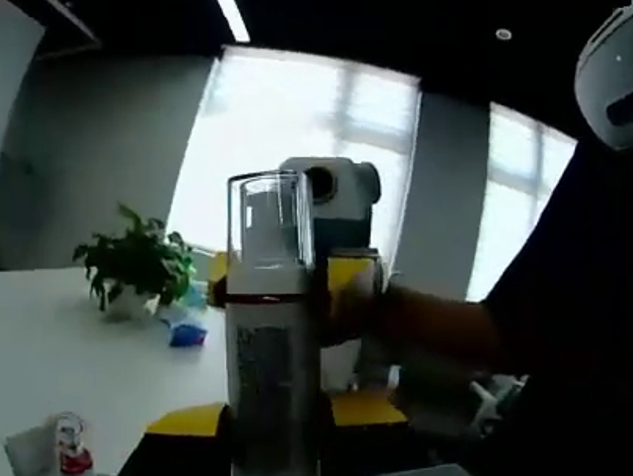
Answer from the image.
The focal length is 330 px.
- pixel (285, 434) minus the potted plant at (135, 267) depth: -32.3 inches
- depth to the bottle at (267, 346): 3.8 inches
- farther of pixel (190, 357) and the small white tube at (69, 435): pixel (190, 357)
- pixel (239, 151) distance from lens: 99.7 inches
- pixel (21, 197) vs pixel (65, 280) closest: pixel (65, 280)
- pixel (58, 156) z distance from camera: 96.1 inches
